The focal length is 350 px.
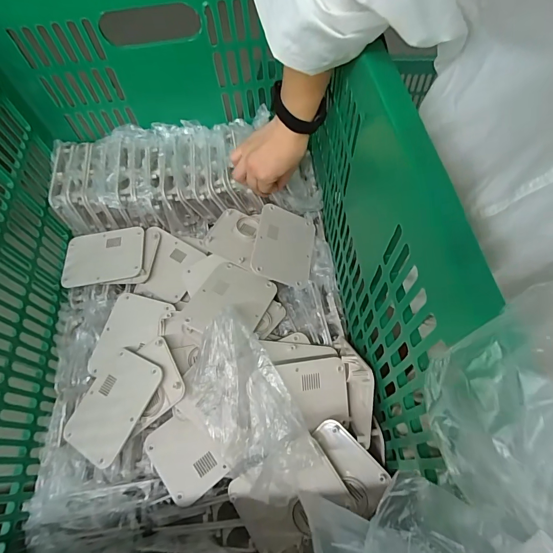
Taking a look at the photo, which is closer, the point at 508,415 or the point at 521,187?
the point at 508,415

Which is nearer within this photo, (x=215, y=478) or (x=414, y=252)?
(x=414, y=252)

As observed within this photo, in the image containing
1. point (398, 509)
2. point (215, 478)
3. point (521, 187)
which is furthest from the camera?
point (215, 478)

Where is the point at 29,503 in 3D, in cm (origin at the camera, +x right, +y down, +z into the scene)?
(-29.8, 27.4, 42.2)

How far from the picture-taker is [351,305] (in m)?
0.455

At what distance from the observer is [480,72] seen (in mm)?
249

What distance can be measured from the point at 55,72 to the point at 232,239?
1.123 feet

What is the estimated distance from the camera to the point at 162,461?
42.9cm

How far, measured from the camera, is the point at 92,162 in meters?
0.557

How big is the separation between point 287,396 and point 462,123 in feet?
1.017

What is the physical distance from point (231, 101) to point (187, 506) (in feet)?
1.884

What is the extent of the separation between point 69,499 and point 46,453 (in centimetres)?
6.5

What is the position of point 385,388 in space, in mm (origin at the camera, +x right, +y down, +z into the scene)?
(113, 116, 361)

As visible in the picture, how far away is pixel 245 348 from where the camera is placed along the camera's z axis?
424mm

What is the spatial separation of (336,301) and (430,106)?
292mm

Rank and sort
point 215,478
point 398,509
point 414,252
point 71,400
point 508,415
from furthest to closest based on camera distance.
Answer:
point 71,400 > point 215,478 > point 414,252 > point 398,509 > point 508,415

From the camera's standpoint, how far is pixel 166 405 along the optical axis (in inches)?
17.21

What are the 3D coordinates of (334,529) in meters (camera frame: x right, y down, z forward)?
(0.030, 0.130, 0.180)

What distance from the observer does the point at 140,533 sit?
1.342 ft

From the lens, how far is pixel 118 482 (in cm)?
43.8

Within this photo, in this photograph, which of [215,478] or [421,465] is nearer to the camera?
[421,465]

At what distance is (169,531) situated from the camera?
1.326 ft

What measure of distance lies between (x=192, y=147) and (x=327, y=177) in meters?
0.231
